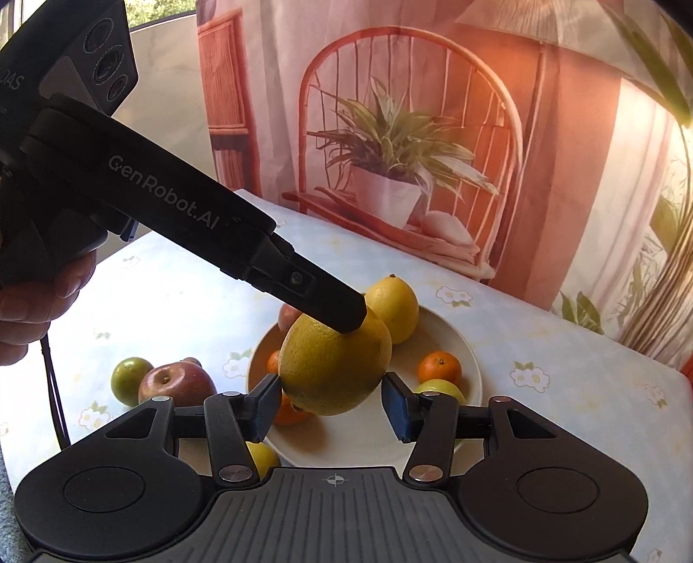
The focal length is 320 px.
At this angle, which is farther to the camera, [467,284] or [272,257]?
[467,284]

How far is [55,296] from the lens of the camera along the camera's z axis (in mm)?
96

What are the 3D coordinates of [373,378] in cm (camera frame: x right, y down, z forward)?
(1.8, 3.3, 13.6)

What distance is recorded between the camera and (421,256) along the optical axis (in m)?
0.53

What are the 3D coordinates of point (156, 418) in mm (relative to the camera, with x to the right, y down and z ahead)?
(-46, 31, 73)

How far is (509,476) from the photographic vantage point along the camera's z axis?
0.05 metres

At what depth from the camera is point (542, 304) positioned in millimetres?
443

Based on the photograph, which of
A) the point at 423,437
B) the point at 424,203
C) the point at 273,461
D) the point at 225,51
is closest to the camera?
the point at 423,437

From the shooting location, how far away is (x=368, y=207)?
558 mm

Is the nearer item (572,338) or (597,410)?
(597,410)

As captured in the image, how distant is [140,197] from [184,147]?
103.6 cm

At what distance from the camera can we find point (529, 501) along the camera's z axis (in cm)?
4.1

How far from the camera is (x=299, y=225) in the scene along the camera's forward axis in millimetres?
502

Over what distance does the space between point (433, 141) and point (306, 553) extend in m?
0.48

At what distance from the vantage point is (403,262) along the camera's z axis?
0.42 metres

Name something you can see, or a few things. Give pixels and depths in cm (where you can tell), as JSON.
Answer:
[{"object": "plate", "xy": [470, 355], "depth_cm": 26.5}, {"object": "green lime", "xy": [440, 389]}, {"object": "red apple", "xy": [176, 383], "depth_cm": 21.3}, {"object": "yellow fruit", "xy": [262, 457], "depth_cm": 18.9}, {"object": "green fruit", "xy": [129, 379], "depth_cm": 23.7}]

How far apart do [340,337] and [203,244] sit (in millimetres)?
72

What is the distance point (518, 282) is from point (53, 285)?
21.48 inches
